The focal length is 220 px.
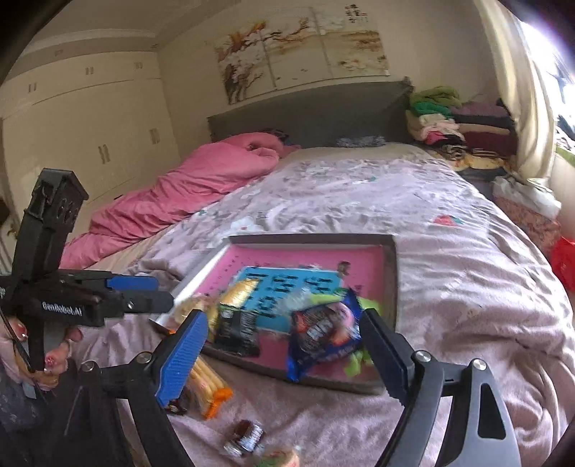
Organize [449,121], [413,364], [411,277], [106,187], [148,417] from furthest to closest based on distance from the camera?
[106,187], [449,121], [411,277], [413,364], [148,417]

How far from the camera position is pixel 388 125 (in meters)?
1.533

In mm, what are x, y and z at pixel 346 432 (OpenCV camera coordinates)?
(51, 148, 130)

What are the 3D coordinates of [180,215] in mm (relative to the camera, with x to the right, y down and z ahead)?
(-393, -136, 762)

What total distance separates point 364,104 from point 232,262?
191.9cm

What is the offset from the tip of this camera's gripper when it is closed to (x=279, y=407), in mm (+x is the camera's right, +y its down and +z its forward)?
(-6, 107, 37)

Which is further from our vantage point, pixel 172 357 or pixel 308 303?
pixel 308 303

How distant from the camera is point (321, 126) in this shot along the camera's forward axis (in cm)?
176.5

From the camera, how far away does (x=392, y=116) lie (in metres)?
1.487

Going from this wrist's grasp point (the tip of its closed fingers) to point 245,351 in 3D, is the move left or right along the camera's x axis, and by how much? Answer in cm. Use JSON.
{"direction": "left", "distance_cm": 4.2}

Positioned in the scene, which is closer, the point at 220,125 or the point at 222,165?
the point at 222,165

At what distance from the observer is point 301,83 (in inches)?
69.47

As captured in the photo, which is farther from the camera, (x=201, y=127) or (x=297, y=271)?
(x=201, y=127)

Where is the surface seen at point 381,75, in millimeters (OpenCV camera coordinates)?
(929, -1694, 1461)

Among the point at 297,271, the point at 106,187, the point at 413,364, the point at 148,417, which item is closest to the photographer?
the point at 148,417

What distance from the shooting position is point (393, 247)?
10.97 inches

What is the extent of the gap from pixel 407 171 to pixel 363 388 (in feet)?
2.639

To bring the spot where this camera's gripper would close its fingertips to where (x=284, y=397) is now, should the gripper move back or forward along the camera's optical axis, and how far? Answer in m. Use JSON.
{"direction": "forward", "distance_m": 0.041}

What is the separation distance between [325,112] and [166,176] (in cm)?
159.8

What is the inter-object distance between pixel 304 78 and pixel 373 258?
2.269 metres

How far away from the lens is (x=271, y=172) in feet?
3.495

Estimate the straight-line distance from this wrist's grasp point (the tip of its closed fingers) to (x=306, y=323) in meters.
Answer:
0.060

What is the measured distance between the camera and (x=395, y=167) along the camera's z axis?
2.460 ft

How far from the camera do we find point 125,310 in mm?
128

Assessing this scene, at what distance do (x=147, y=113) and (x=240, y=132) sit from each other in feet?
4.454

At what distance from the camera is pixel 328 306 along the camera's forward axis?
7.14 inches

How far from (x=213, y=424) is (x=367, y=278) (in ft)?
0.818
